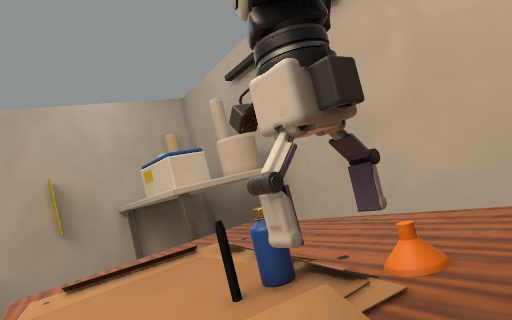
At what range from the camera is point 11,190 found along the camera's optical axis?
2.493 m

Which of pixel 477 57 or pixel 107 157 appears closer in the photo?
pixel 477 57

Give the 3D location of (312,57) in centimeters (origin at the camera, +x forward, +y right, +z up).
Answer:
(24.4, 4.2, 7.6)

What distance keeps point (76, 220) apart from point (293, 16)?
291.7 cm

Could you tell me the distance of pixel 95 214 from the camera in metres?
2.771

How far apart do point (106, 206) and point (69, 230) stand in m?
0.327

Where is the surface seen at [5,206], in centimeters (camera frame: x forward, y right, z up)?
(245.6, -186.7, -34.7)

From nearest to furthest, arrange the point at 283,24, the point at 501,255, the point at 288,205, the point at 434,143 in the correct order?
the point at 288,205
the point at 283,24
the point at 501,255
the point at 434,143

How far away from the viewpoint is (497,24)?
1170 mm

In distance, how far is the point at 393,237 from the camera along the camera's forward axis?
2.340ft

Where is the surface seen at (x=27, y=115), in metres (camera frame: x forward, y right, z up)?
(2.642, -1.832, 0.357)

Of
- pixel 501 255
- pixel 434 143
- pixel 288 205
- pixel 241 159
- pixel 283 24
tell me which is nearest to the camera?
pixel 288 205

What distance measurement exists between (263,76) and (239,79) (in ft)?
7.651

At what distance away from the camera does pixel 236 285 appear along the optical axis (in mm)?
519

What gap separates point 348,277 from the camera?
52.1 centimetres

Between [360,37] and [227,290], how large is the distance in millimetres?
1445

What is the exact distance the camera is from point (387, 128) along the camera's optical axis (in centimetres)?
158.5

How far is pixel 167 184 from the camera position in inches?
89.57

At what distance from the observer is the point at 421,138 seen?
1.460m

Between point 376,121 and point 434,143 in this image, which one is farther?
point 376,121

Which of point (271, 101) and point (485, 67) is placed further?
point (485, 67)

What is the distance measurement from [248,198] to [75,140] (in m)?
1.550

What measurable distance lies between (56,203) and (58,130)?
60.5 centimetres
